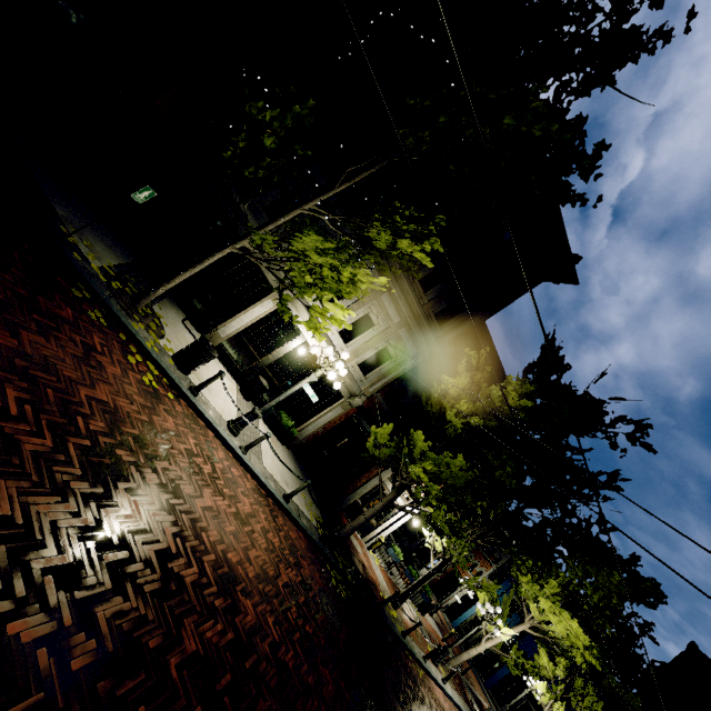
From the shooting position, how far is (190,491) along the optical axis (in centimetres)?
603

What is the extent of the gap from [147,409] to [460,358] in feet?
41.7

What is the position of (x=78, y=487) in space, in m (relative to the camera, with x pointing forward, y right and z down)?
(3.97, -3.10, 1.47)

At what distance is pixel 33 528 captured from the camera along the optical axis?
3.25m

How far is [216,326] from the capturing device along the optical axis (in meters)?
12.4

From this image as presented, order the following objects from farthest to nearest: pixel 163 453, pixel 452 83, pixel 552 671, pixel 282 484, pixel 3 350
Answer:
pixel 552 671 > pixel 282 484 > pixel 452 83 > pixel 163 453 > pixel 3 350

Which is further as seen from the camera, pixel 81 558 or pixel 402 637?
pixel 402 637

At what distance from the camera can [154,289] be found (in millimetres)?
8328

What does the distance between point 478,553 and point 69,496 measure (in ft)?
141

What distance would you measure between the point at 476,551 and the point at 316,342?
119 feet

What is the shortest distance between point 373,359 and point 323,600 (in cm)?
829

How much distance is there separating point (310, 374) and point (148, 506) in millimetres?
5121

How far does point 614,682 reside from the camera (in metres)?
22.8

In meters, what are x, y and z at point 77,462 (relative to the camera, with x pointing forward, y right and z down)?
(4.16, -3.26, 1.25)

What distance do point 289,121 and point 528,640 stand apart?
40.4 metres

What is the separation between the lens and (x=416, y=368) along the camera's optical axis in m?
15.1

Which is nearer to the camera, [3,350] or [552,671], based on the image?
[3,350]

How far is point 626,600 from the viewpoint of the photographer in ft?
50.7

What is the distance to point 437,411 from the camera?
461 inches

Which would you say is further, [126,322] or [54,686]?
[126,322]

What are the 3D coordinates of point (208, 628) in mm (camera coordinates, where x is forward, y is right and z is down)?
(4504, -1865, 3455)

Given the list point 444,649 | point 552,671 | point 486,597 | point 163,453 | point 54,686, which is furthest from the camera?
point 552,671

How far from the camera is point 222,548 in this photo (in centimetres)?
590
